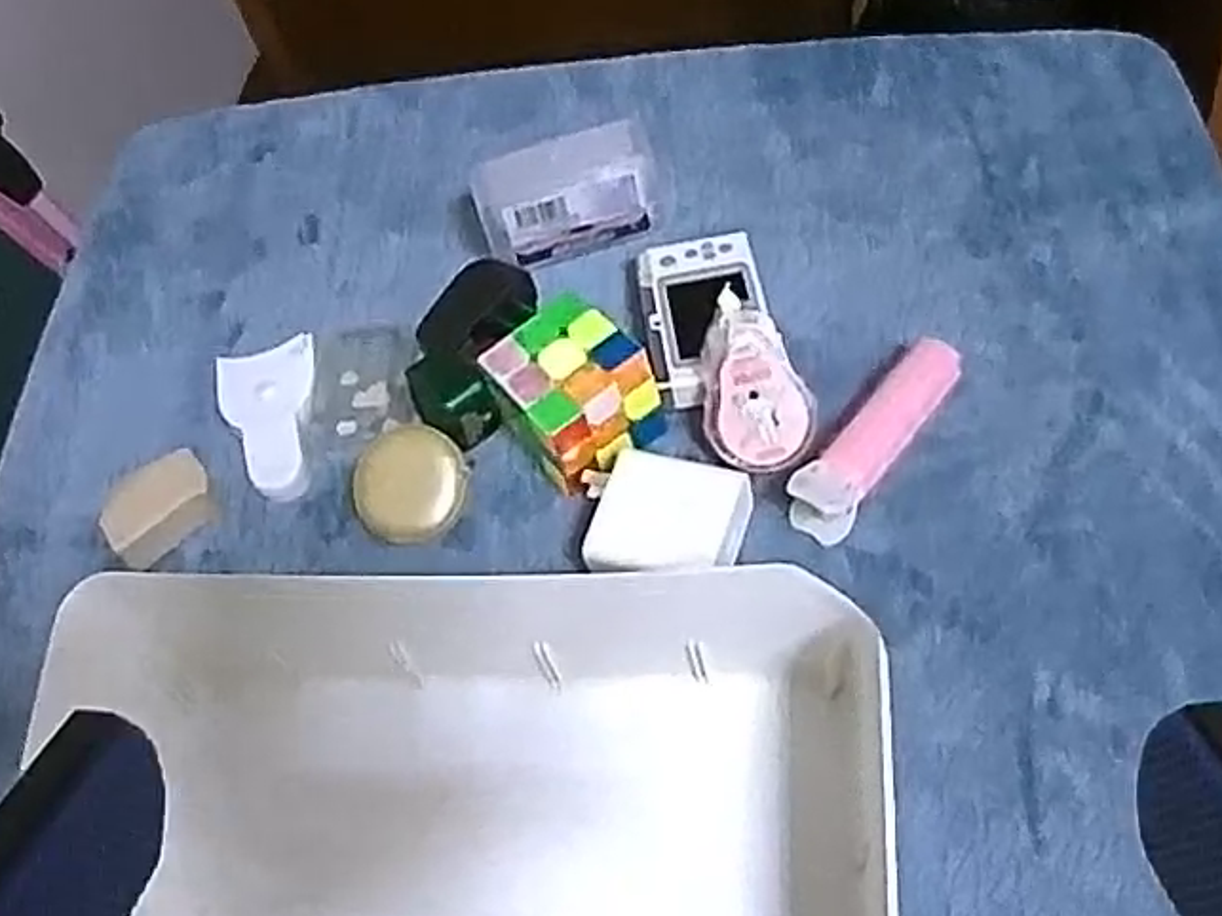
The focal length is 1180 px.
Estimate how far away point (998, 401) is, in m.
0.504
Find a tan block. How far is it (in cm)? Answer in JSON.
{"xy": [158, 506], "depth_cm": 50.9}
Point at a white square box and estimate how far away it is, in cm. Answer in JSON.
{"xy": [668, 521], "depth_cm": 46.3}
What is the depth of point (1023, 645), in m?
0.438
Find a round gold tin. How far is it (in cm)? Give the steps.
Position in the image: (411, 487)
Edges: (366, 530), (454, 442)
Apparent size = sqrt((454 - 366)^2 + (530 - 442)^2) = 124 px
True size: about 5.5 cm
Depth = focal length * true size / apparent size = 1180 * 5.5 / 124 = 52.3 cm
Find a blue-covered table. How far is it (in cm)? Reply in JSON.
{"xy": [1114, 749], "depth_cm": 40.7}
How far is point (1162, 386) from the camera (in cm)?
49.5
